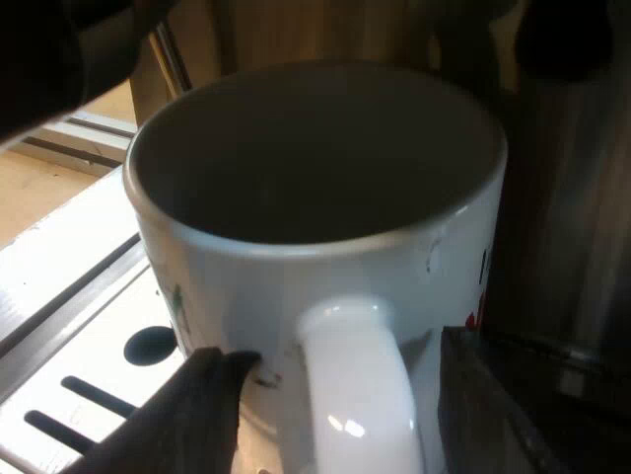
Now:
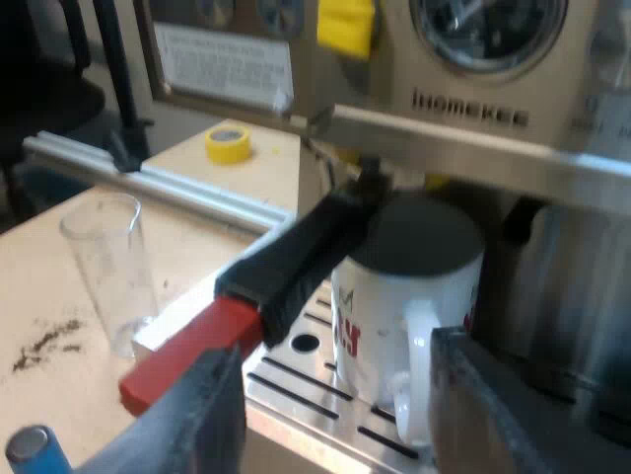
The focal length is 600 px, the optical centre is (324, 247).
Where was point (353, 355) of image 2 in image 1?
hidden
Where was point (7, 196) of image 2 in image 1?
out of view
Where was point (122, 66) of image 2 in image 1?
out of view
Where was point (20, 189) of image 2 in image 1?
out of view
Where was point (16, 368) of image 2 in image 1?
out of view
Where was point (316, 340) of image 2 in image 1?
[177, 337]
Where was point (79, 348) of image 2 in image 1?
out of view
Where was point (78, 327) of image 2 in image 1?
out of view
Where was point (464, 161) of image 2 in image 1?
out of view
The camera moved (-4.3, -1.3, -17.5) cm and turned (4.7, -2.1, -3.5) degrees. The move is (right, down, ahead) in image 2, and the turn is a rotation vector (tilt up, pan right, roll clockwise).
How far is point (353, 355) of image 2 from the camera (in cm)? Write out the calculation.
In image 1: hidden, so can't triangulate
Depth by eye ≈ 33.3 cm
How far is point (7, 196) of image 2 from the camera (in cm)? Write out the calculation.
In image 1: out of view, so can't triangulate
Depth by eye ≈ 179.8 cm
